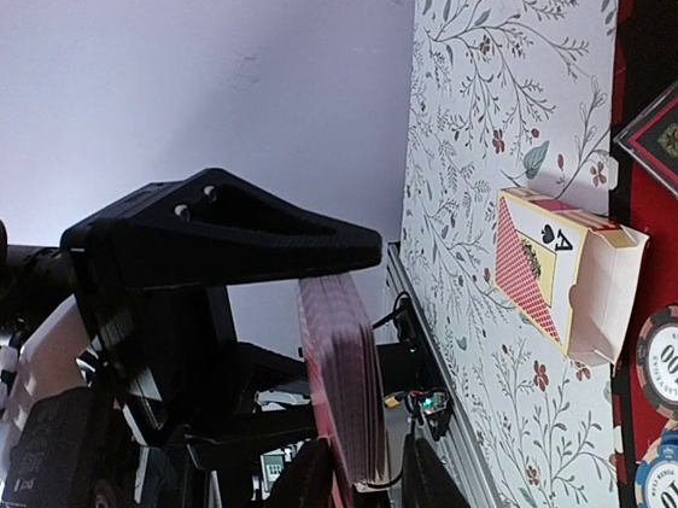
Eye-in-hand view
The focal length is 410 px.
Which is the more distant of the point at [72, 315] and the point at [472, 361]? The point at [472, 361].
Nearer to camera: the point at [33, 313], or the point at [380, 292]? The point at [33, 313].
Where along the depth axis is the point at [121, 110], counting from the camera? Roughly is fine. 49 cm.
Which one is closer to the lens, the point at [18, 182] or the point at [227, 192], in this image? The point at [227, 192].
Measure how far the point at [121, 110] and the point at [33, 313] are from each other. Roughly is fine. 45 cm.
